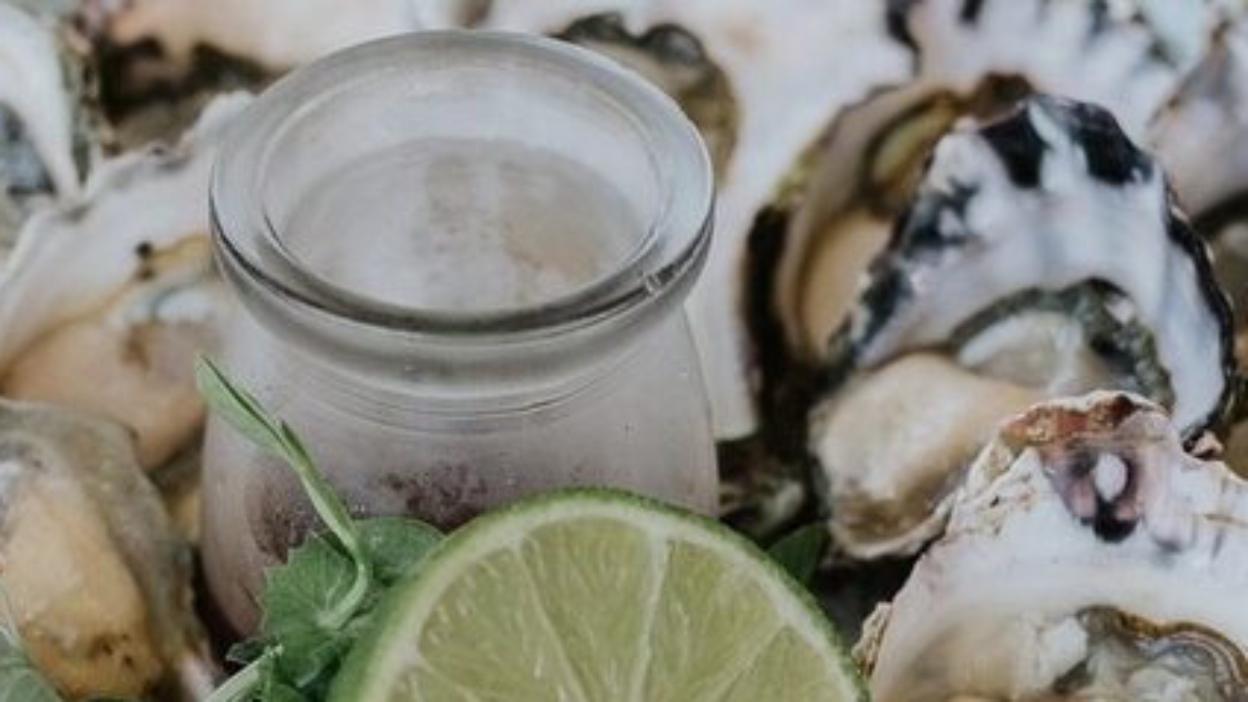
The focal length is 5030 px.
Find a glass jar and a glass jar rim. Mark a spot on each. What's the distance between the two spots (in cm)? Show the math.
Glass jar: at (456, 289), depth ≈ 49.8 cm
Glass jar rim: at (436, 113), depth ≈ 49.9 cm
Gap in the image plane ≈ 1.8 cm
Depth gap = 49.9 - 49.8 = 0.1 cm
Distance = √(gap in the image plane² + depth gap²) = √(1.8² + 0.1²) = 1.8 cm
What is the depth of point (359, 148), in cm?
49.6
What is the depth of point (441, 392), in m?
0.475
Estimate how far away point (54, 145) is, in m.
0.552
